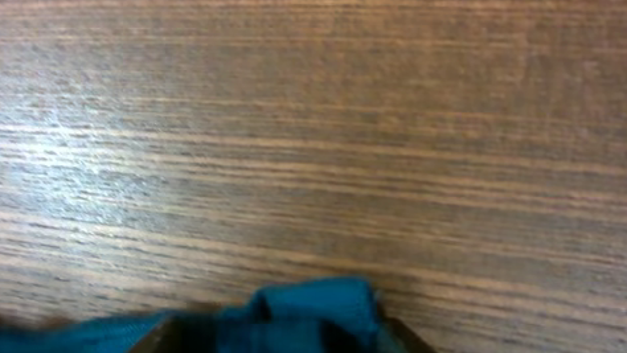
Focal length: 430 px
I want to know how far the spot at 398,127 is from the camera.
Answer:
10.1 cm
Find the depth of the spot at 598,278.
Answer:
9.5 cm
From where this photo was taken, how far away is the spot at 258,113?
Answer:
10.6 cm
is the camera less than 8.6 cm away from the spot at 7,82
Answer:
No
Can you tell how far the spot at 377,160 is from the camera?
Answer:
10.2 cm
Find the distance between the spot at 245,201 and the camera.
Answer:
10.5 cm
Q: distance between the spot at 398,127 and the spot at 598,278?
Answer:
5.4 cm
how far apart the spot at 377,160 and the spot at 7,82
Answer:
10.4 cm
